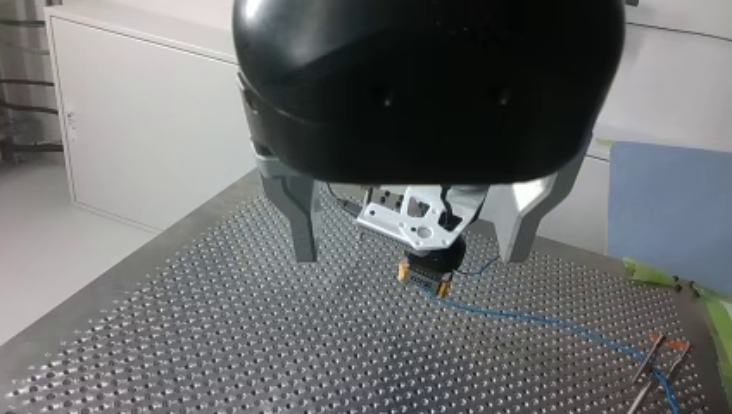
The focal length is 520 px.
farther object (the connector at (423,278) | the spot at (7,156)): spot at (7,156)
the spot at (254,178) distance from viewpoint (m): 0.967
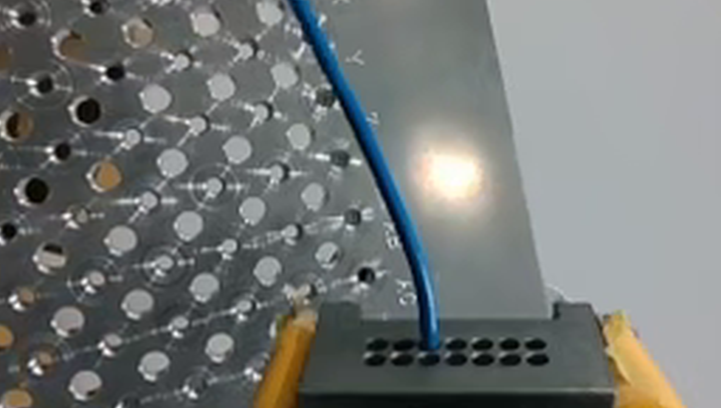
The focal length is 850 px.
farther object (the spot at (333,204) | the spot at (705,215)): spot at (705,215)
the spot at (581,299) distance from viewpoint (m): 0.324
